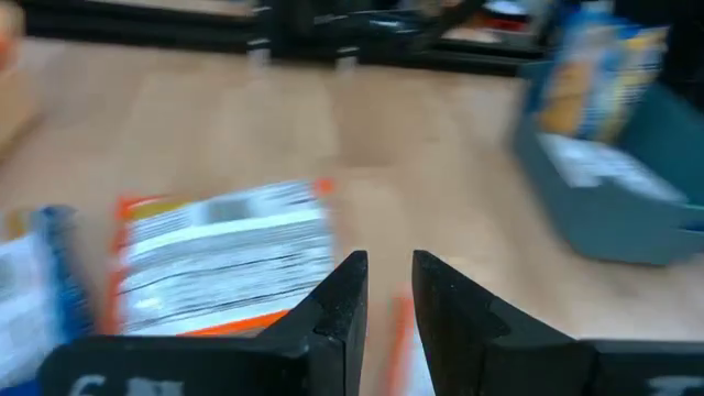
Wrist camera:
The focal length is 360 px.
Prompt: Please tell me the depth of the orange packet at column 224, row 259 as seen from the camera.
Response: 7.9in.

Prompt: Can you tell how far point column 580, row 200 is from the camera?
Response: 10.5in.

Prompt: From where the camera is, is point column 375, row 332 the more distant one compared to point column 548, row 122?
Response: No.

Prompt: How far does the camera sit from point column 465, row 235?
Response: 11.2in.

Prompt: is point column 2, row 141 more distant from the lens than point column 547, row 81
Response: No.

